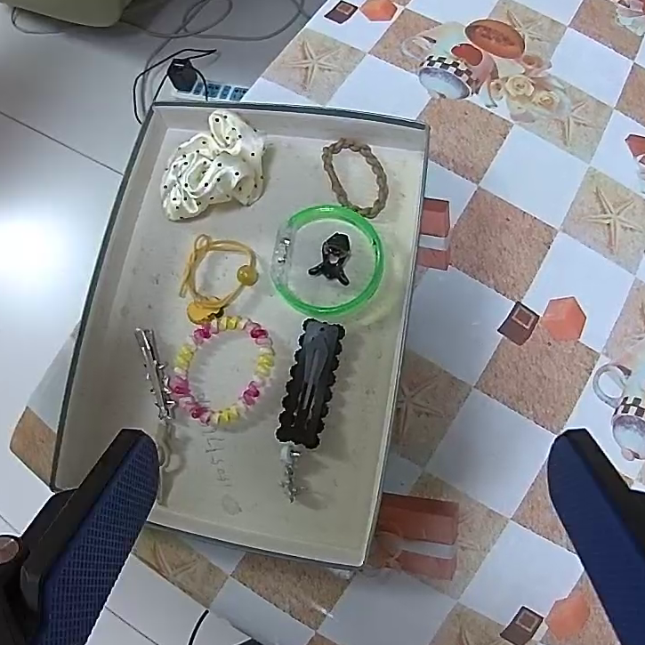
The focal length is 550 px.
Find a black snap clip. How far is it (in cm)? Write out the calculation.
Position in the image: (312, 386)
Opposite edges: (284, 487), (326, 321)
Apparent size = √((326 − 284)² + (487 − 321)²) = 171 px
True size ≈ 11.0 cm
Distance = focal length × true size / apparent size = 550 × 11.0 / 171 = 35.4 cm
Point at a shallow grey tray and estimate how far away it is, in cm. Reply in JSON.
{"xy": [97, 296], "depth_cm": 35.0}
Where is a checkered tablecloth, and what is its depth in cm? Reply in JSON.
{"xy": [587, 180], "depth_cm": 38.3}
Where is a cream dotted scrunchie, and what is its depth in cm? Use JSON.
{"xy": [210, 177], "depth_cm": 33.3}
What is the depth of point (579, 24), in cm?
42.3
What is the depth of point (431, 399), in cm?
34.9
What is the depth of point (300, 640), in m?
0.30
